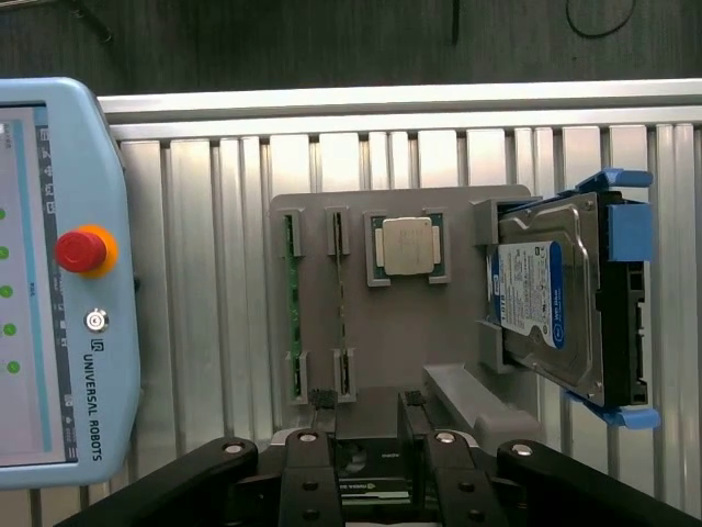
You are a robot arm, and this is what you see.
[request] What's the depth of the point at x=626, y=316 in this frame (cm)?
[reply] 19.8 cm
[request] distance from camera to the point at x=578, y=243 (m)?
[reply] 0.210 m
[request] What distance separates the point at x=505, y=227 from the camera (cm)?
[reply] 29.9 cm
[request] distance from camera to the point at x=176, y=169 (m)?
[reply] 0.345 m
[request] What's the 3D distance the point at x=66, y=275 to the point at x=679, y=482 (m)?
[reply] 0.519 m
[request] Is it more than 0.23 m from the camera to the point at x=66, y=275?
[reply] yes
